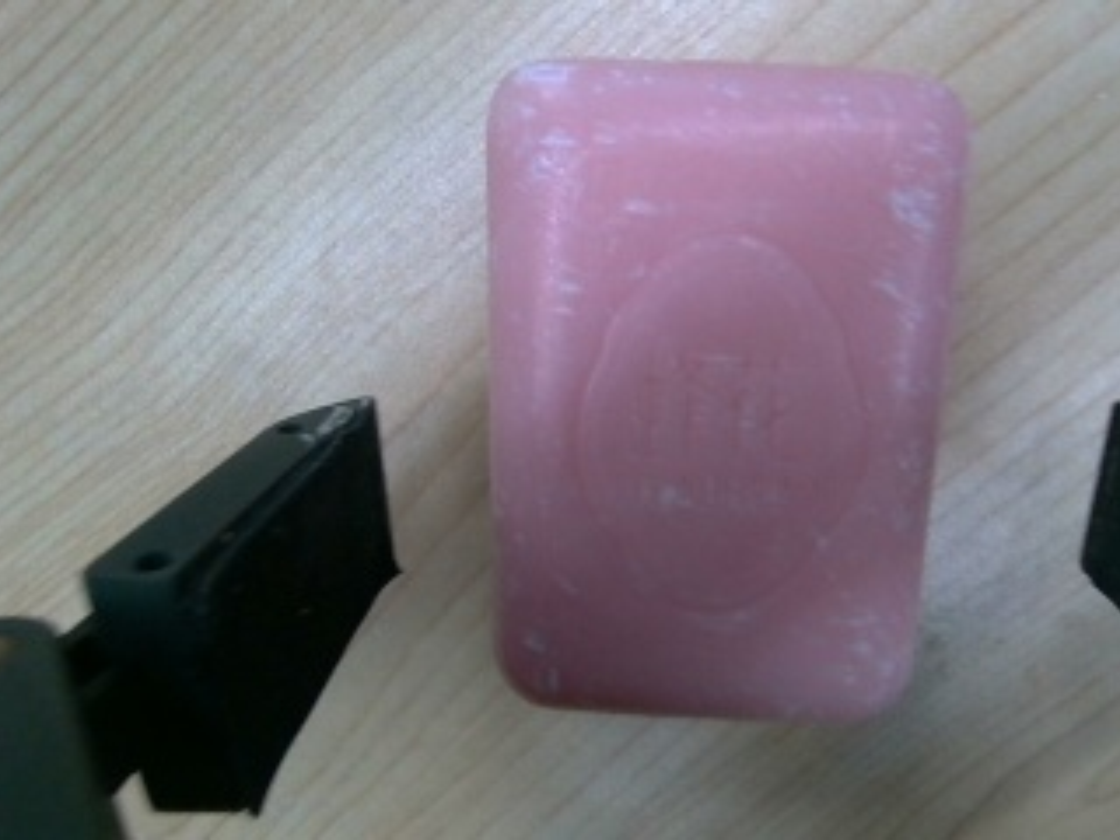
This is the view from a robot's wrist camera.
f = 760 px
A grasp on the pink soap bar requires a jaw opening of about 1.9 in.
The physical length of the pink soap bar comes to roughly 2.8 in.
Seen from the camera, the pink soap bar lies at a depth of 3.1 in.
